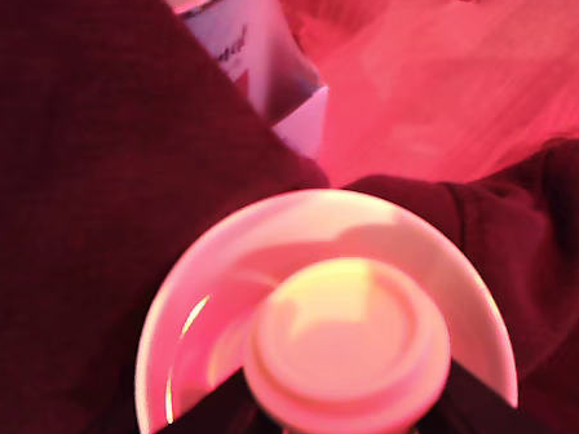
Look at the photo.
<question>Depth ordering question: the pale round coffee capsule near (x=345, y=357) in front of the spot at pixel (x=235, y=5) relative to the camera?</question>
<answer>Yes.</answer>
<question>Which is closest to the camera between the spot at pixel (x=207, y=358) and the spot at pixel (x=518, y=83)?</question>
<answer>The spot at pixel (x=207, y=358).</answer>
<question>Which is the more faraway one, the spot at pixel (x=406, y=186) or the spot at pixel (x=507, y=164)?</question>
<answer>The spot at pixel (x=507, y=164).</answer>
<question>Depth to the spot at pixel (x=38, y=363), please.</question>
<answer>0.131 m.</answer>
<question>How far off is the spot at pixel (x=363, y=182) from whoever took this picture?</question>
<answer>0.188 m.</answer>
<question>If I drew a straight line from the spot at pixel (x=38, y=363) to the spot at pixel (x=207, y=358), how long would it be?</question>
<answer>0.036 m.</answer>
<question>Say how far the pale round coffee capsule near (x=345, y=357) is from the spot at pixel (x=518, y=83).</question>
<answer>0.233 m.</answer>
